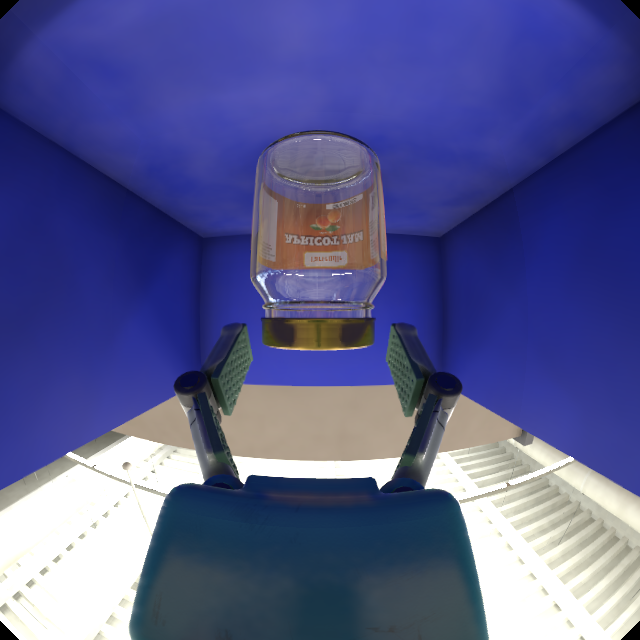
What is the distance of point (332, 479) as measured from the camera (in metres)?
0.056

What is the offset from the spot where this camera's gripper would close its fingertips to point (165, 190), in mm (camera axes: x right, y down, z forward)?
(-112, -110, 18)

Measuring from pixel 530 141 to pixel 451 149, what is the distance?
0.047 metres

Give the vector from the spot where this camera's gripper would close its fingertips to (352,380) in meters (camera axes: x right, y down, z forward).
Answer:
(0.036, 0.049, 0.142)

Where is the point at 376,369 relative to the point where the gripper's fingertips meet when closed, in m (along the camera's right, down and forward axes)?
(0.062, 0.038, 0.142)

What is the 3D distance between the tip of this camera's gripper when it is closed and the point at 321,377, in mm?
150

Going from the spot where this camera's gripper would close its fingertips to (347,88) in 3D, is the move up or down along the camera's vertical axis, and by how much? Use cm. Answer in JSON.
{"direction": "up", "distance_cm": 10.9}

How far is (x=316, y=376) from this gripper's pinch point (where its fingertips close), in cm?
15.0

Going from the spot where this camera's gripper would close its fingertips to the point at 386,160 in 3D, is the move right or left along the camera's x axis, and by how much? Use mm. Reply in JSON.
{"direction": "right", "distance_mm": 40}

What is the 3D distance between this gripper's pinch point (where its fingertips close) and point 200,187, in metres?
0.141

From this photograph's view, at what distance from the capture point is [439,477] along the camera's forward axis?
5301 millimetres

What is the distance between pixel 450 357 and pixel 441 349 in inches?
0.89

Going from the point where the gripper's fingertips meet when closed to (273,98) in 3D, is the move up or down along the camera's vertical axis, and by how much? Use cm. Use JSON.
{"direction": "up", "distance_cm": 10.9}

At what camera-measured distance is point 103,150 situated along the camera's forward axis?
3.51 inches

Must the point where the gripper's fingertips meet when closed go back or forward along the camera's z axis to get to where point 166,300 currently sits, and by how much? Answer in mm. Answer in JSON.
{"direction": "forward", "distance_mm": 73}

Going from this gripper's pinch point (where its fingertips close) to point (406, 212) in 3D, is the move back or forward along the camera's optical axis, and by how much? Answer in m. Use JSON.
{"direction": "forward", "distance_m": 0.077}

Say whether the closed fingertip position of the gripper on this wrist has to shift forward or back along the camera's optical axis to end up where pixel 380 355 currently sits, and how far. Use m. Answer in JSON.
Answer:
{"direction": "forward", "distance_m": 0.141}

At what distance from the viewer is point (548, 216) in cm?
10.7

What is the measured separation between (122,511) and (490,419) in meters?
6.440

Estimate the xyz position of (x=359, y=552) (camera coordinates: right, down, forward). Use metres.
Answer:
(0.007, 0.043, 0.036)
